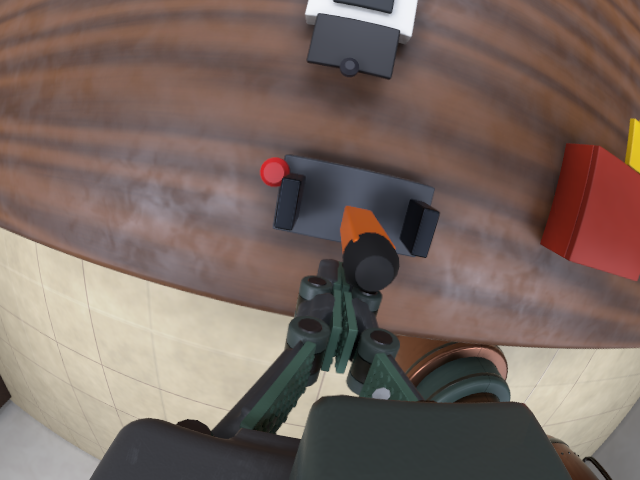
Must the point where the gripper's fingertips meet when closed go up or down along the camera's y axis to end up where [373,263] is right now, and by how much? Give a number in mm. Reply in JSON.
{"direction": "up", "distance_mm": 19}

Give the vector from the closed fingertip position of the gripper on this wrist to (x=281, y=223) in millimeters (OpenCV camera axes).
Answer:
(-39, -42, 58)

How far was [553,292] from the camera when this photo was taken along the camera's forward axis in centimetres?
31.9

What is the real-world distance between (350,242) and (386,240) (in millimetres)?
18

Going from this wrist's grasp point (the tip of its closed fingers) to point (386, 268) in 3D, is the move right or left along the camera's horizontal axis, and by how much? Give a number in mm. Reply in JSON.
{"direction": "right", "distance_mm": 21}

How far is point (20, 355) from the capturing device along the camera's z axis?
1.565m

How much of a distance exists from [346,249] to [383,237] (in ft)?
0.065

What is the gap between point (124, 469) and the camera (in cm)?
2.8

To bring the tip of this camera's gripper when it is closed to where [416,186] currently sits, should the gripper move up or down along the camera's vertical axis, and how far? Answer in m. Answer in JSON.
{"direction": "up", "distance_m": 0.078}

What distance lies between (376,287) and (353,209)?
0.097 m

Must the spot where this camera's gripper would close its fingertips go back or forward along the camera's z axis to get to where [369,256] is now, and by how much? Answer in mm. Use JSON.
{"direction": "back", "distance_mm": 36}

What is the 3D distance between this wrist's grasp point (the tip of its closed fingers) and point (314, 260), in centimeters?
14.7

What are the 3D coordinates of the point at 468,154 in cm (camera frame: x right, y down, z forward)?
(15.3, -8.8, 27.6)

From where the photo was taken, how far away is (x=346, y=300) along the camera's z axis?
5.35 inches

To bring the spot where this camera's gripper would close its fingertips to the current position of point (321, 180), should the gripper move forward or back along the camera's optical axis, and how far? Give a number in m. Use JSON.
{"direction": "forward", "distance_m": 0.092}

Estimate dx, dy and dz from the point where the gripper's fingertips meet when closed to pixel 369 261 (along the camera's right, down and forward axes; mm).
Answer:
(13, -20, -36)

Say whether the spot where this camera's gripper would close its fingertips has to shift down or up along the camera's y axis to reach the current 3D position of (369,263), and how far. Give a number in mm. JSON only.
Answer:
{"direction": "up", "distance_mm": 19}

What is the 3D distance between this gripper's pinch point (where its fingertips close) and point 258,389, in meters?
0.099

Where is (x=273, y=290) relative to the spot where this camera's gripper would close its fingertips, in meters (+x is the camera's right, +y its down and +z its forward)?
(-0.061, 0.027, 0.159)

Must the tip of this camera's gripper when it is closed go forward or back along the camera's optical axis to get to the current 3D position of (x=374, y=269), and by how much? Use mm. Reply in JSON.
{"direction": "back", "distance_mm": 35}
